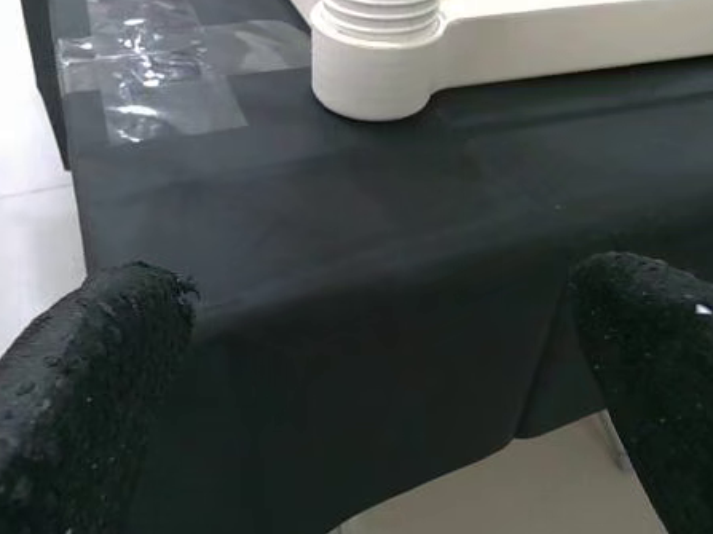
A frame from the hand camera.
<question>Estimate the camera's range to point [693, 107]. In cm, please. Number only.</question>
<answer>28.7</answer>
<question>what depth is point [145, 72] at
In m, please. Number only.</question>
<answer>0.278</answer>
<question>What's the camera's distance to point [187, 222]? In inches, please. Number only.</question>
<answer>8.2</answer>
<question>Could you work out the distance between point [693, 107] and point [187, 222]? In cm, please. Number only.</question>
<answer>22.6</answer>
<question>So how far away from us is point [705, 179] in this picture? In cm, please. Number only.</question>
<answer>24.9</answer>
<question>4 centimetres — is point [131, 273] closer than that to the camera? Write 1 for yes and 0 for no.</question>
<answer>0</answer>
